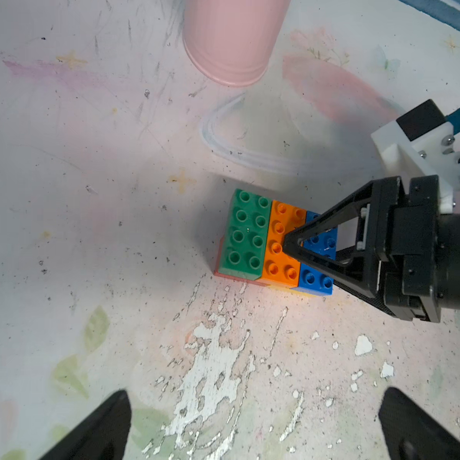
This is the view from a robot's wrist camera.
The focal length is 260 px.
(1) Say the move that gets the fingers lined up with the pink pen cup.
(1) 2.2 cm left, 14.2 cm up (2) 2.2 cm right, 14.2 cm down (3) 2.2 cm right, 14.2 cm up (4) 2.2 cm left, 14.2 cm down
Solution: 1
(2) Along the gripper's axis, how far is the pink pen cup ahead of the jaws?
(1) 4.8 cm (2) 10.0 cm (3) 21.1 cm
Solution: 3
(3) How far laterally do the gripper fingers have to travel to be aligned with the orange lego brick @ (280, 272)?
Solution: 1.8 cm right.
